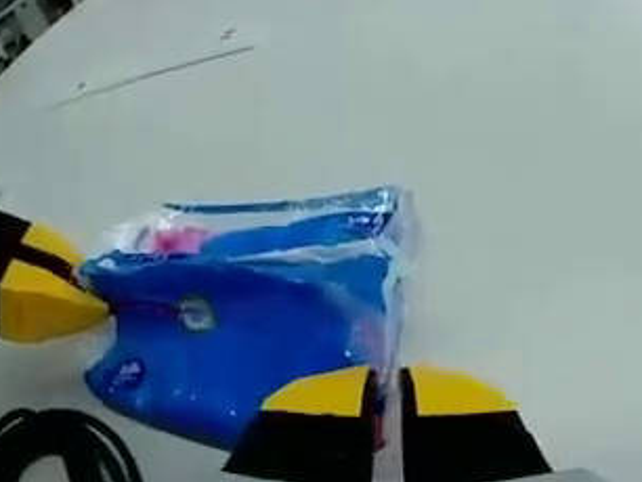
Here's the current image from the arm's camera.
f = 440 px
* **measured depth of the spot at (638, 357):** 11.5 centimeters
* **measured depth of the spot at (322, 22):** 32.8 centimeters
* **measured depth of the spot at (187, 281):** 16.2 centimeters
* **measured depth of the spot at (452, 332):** 14.6 centimeters
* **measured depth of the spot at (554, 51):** 21.7 centimeters
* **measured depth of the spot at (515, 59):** 22.4 centimeters
